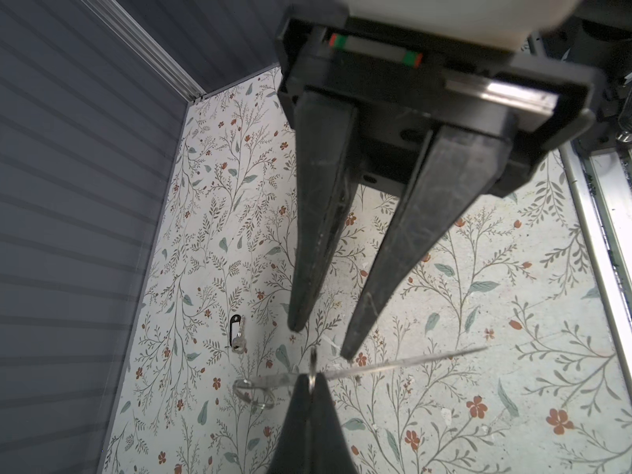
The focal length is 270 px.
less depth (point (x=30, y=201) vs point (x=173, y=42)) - Point (x=30, y=201).
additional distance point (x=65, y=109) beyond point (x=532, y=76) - 41.2 cm.
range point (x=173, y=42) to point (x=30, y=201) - 45.2 cm.
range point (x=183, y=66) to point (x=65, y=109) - 30.6 cm.
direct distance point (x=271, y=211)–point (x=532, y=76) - 41.5 cm.
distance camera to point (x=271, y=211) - 46.9 cm.
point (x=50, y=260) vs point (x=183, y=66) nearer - Point (x=50, y=260).
